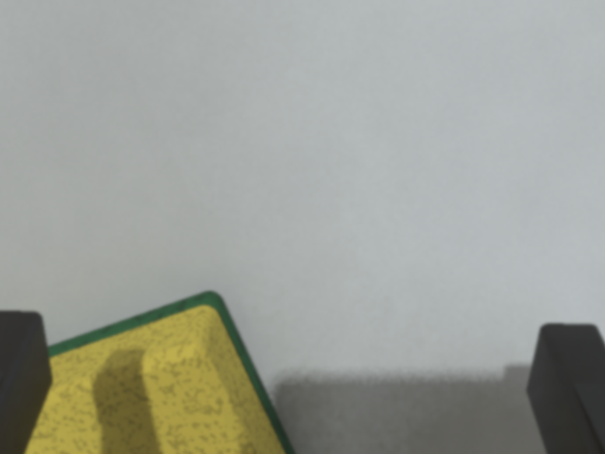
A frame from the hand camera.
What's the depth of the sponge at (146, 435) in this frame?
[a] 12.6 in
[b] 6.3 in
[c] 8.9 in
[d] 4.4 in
b
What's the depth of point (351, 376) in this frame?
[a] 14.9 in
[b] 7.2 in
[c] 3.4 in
b
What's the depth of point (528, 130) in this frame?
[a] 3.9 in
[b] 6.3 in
b
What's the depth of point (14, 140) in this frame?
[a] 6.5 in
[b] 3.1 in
a
